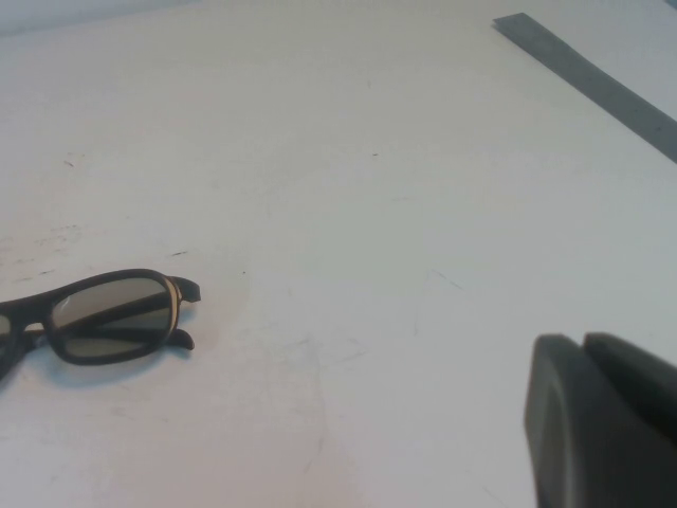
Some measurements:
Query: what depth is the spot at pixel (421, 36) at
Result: 55.6 centimetres
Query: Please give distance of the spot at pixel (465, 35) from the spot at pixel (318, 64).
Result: 12.7 centimetres
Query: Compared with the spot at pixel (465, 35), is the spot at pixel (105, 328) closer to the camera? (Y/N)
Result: Y
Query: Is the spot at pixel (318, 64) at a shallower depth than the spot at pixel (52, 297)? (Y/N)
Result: N
